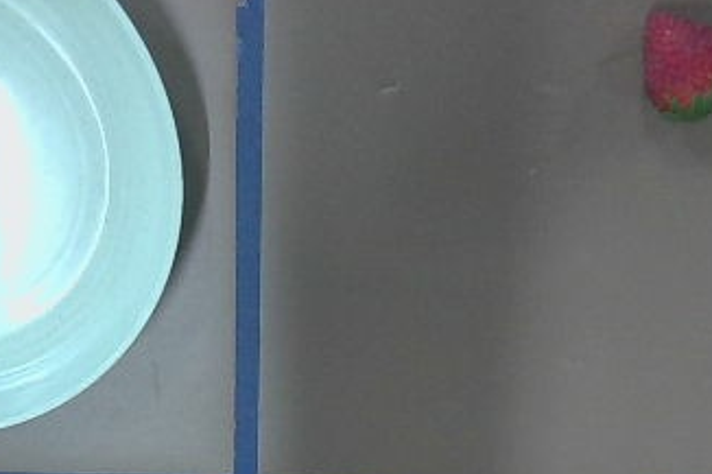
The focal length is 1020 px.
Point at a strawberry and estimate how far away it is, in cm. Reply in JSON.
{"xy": [689, 55], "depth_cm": 34.6}
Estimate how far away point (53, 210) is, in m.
0.38
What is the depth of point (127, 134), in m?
0.37
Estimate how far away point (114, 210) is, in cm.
37.9
